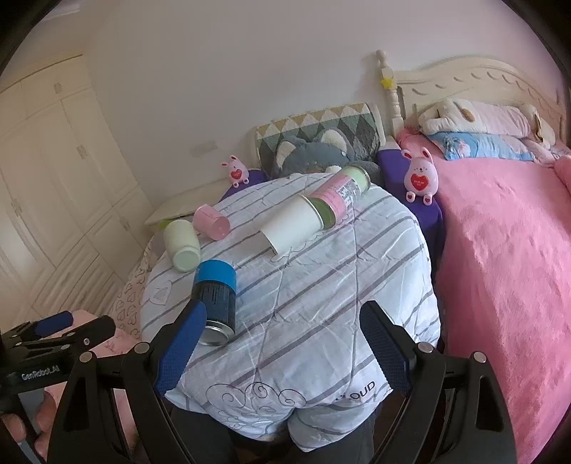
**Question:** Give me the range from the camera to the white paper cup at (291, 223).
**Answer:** The camera is 13.4 in from the white paper cup at (291, 223).

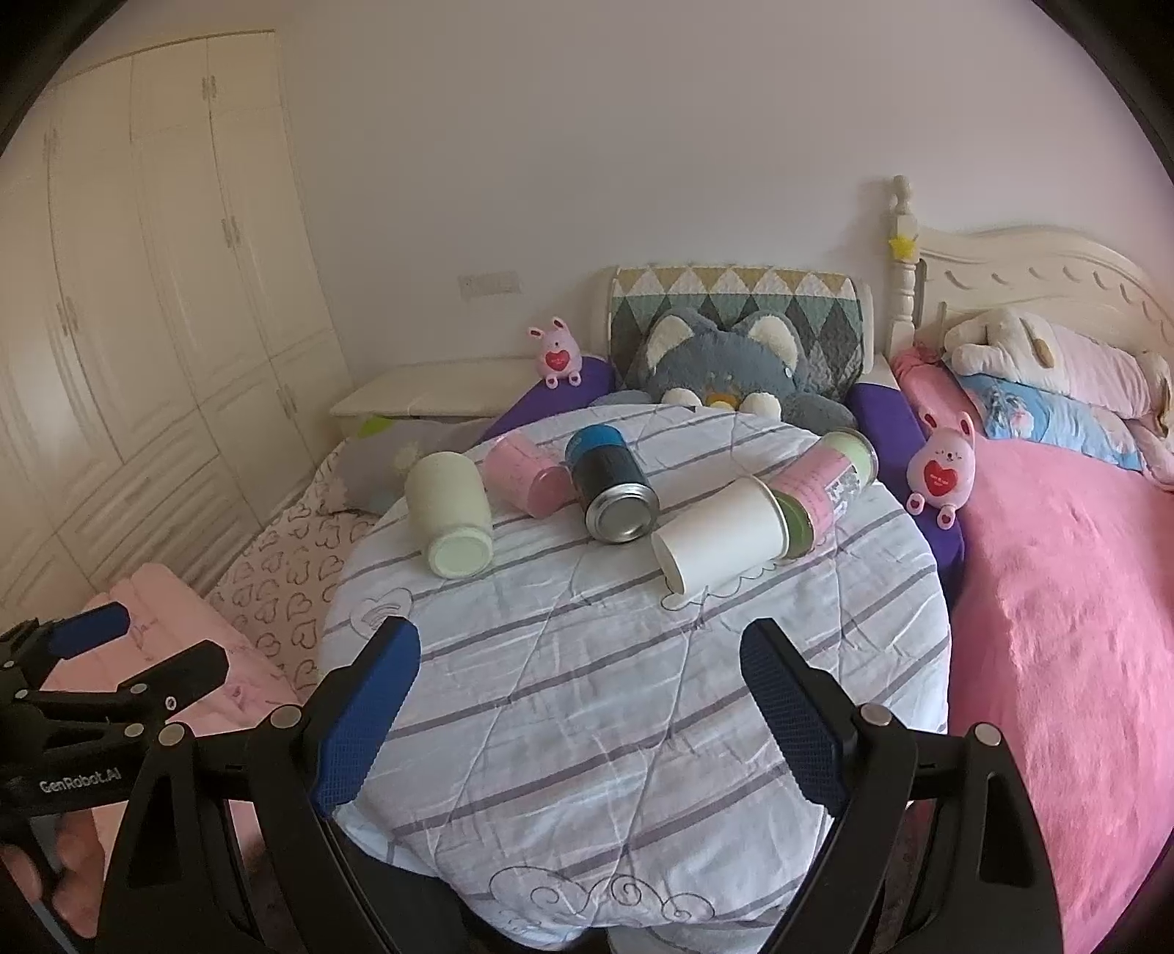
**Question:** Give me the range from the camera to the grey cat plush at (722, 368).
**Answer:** The camera is 36.6 in from the grey cat plush at (722, 368).

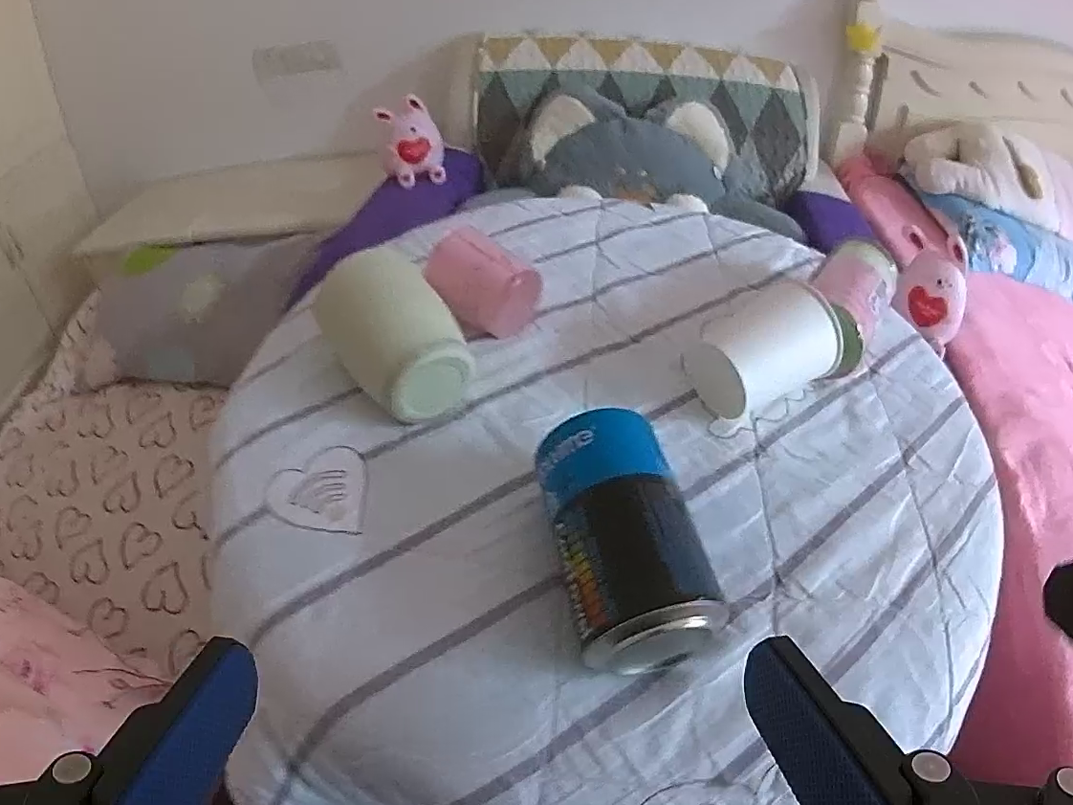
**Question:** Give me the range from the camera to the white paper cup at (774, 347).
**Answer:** The camera is 12.6 in from the white paper cup at (774, 347).

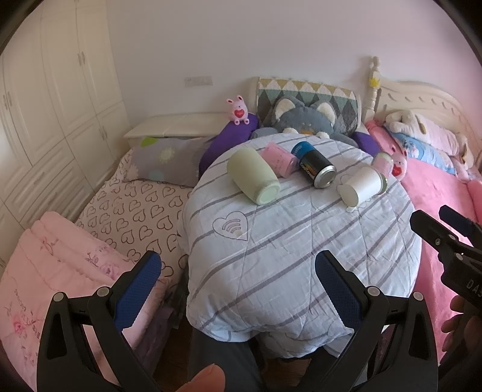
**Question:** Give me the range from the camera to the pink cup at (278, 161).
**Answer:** The camera is 15.3 in from the pink cup at (278, 161).

